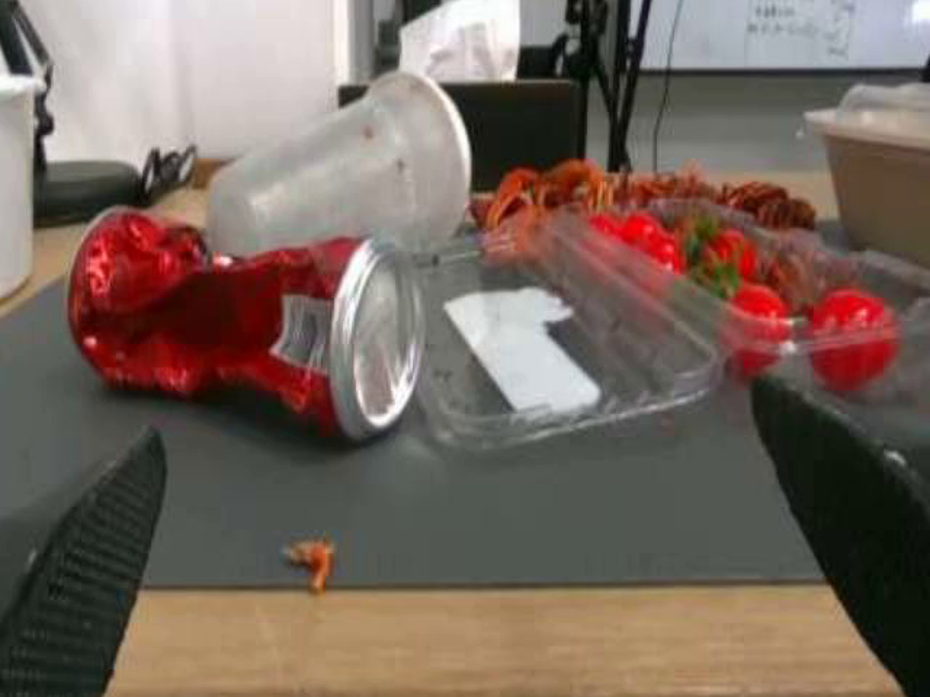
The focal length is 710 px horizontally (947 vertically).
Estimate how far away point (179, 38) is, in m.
0.717
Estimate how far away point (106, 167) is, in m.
0.649
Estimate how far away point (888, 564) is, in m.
0.085
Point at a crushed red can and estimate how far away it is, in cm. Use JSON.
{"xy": [316, 324], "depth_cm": 23.8}
